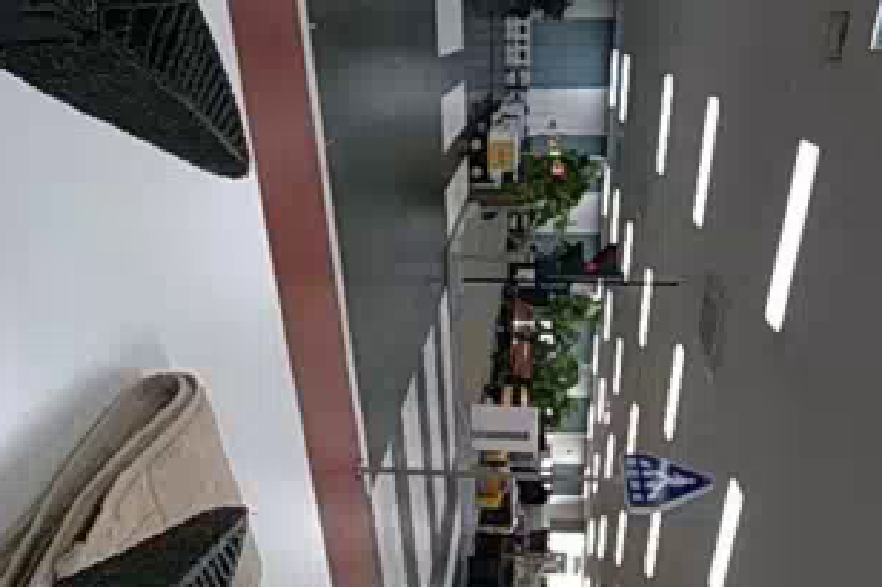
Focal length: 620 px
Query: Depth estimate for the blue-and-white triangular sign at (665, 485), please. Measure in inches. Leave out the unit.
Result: 132.5
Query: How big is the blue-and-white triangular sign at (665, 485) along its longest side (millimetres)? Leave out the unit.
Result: 459
